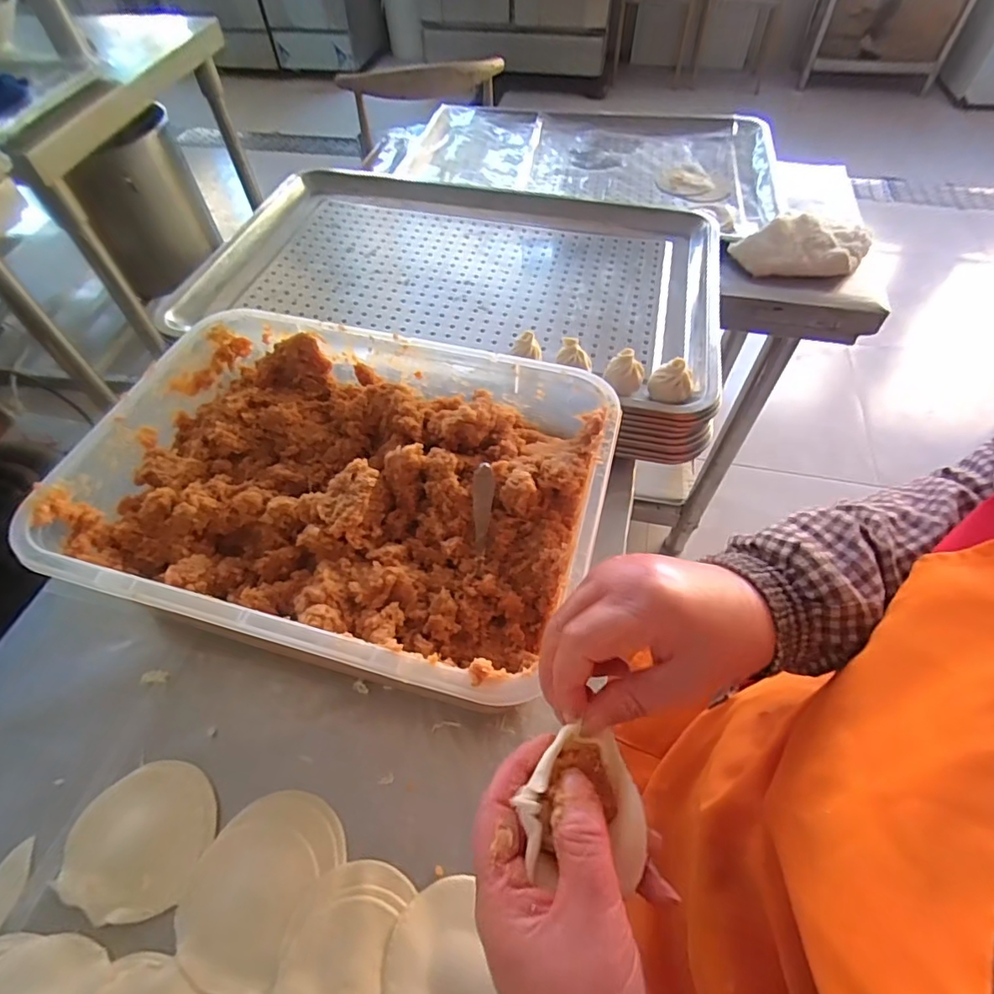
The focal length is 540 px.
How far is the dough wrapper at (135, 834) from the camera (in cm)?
36.1
